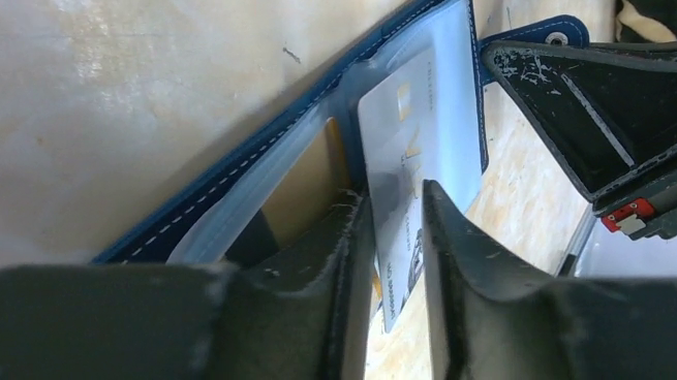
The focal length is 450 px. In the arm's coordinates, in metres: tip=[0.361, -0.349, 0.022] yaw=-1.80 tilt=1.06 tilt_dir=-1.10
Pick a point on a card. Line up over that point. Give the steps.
Card: at (396, 108)
Spot straight below the gripper: (391, 188)
Error right in the picture ~ 0.004 m
Error up in the picture ~ 0.027 m
Picture right, in the arm's axes = (cos(yaw), sin(yaw)) = (cos(-1.80), sin(-1.80)) = (-0.227, -0.974)
Picture up, in the arm's axes = (-sin(yaw), cos(yaw)) = (0.974, -0.227)
Move = error right * picture right + error up * picture up = 0.004 * (-0.227, -0.974) + 0.027 * (0.974, -0.227) = (0.025, -0.010) m
New position = tip + move = (0.361, -0.349) + (0.025, -0.010) = (0.386, -0.359) m
Distance to move = sqrt(0.025**2 + (-0.010)**2) = 0.027 m
Lined up before the move (within 0.02 m)? 0.027 >= 0.02, so no
